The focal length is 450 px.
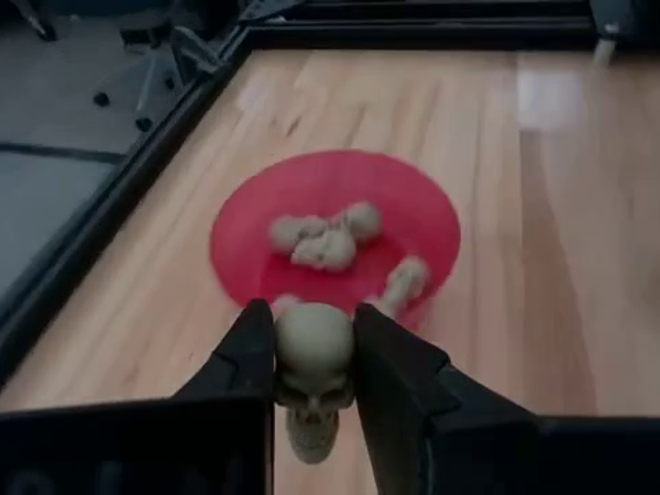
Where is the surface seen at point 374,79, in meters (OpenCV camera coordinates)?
(0.037, -0.144, 0.385)

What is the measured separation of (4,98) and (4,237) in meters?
1.18

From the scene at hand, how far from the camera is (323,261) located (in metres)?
0.24

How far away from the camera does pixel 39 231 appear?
1537 millimetres

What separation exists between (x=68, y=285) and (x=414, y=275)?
0.659 ft

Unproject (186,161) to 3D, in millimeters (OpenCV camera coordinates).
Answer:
(-110, -66, 334)

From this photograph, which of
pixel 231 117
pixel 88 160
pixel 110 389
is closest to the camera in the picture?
pixel 110 389

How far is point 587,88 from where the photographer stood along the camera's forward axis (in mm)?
345

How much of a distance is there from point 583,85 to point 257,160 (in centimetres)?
25.1

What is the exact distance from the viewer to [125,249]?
277 millimetres

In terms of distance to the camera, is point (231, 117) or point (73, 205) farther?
point (73, 205)

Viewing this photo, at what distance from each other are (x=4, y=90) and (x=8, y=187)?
3.238 ft

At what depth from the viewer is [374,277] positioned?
0.24 meters

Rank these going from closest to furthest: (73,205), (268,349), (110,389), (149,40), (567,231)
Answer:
(268,349), (110,389), (567,231), (73,205), (149,40)

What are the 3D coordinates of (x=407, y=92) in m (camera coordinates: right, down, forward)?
(0.062, -0.125, 0.365)

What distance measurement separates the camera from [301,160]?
0.810 feet

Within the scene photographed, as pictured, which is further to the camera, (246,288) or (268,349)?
(246,288)

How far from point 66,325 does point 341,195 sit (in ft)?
0.57

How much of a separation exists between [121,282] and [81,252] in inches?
1.33

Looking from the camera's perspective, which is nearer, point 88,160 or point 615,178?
point 615,178

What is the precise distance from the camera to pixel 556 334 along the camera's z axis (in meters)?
0.21

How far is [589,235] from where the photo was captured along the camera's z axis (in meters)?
0.25

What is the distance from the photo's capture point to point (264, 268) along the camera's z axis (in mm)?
245
